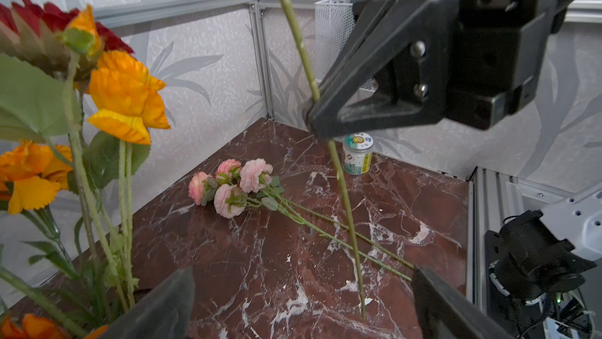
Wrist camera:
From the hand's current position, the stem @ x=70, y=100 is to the left.
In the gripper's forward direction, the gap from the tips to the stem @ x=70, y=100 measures 10.4 cm.
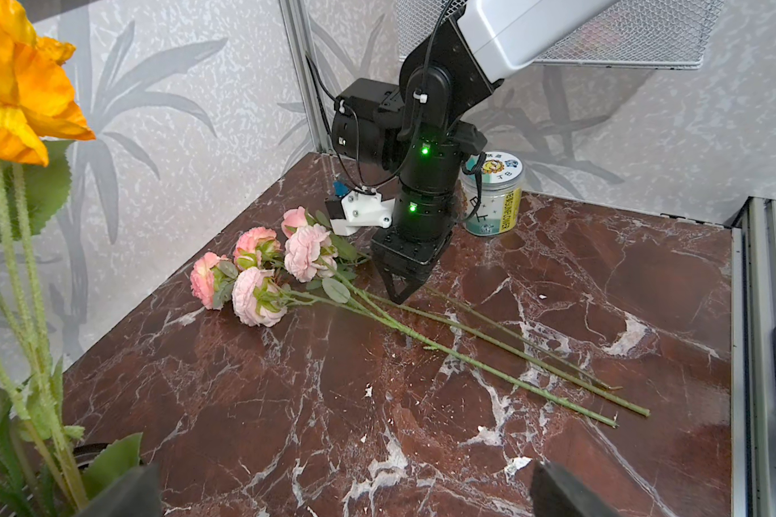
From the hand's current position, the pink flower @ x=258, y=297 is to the left.
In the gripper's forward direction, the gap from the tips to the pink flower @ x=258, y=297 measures 36.6 cm.
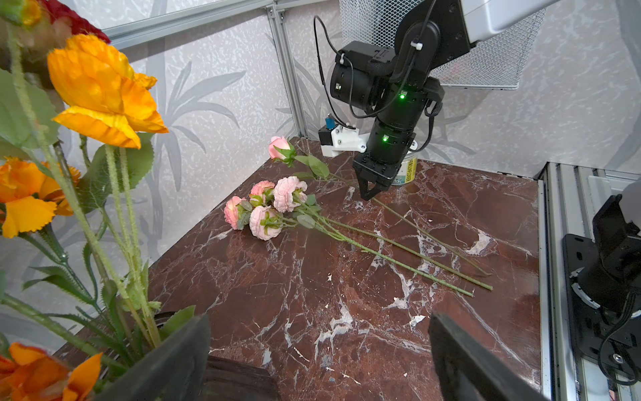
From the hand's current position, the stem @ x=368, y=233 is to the right.
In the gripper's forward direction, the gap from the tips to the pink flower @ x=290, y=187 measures 36.9 cm.
